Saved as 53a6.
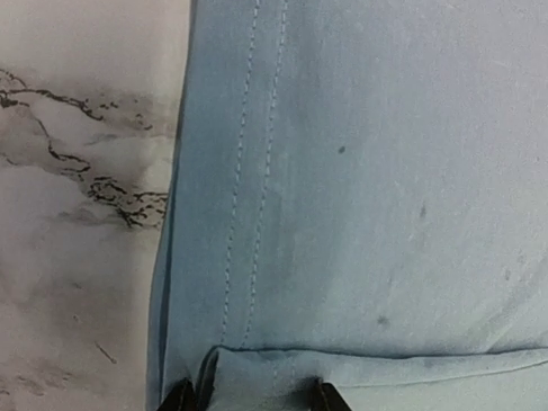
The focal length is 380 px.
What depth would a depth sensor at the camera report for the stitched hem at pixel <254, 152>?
91 mm
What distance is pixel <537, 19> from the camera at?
111 mm
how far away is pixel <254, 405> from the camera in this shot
104 mm
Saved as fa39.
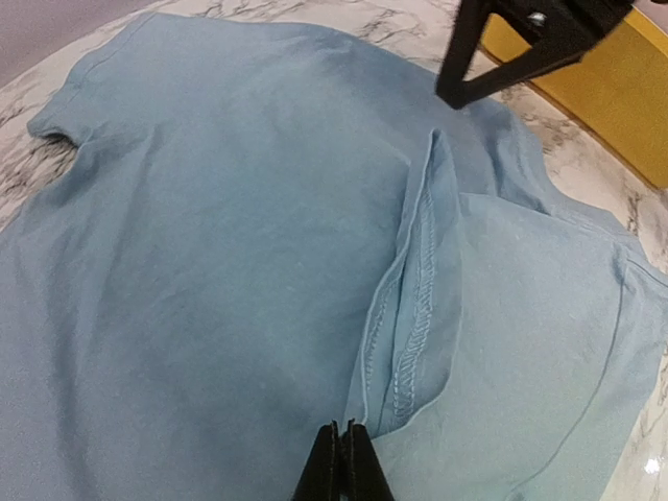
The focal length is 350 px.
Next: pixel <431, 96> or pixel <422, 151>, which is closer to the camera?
pixel <422, 151>
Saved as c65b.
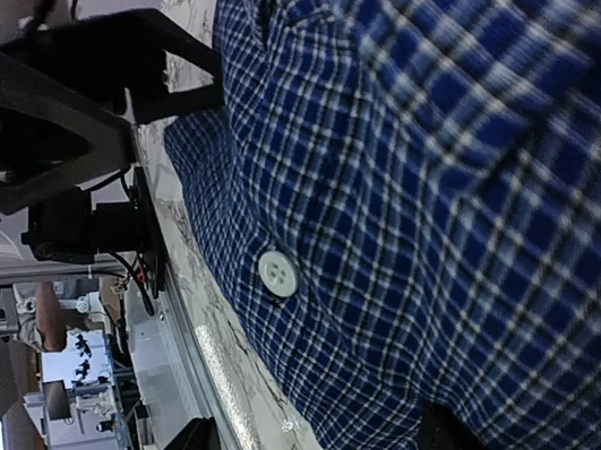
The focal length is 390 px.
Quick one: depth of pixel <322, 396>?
117 mm
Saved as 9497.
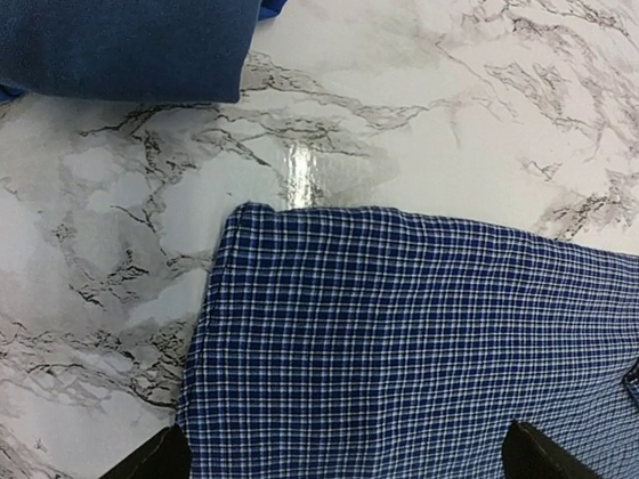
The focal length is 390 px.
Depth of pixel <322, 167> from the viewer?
163 mm
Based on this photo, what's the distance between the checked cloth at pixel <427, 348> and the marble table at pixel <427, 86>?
127 mm
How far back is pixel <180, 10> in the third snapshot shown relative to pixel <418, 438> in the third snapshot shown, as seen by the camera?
231 mm
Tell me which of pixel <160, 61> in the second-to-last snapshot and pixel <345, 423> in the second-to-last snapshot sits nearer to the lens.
pixel <345, 423> in the second-to-last snapshot
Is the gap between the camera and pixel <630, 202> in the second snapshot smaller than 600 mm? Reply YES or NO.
YES
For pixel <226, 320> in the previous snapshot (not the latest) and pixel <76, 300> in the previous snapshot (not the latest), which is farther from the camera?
pixel <76, 300> in the previous snapshot (not the latest)
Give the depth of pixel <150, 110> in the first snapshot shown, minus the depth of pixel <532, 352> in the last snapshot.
-100 mm
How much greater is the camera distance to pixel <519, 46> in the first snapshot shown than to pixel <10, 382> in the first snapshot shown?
26 mm
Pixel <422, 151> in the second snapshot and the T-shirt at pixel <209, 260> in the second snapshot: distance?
144 mm
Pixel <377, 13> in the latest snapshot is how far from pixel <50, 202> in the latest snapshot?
176 mm
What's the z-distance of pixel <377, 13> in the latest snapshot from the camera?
171 mm
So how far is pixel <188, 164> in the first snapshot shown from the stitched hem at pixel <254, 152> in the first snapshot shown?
16 mm
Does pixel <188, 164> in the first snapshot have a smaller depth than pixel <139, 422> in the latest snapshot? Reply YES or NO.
YES
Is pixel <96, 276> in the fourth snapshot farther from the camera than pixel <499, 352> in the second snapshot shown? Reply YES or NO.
NO
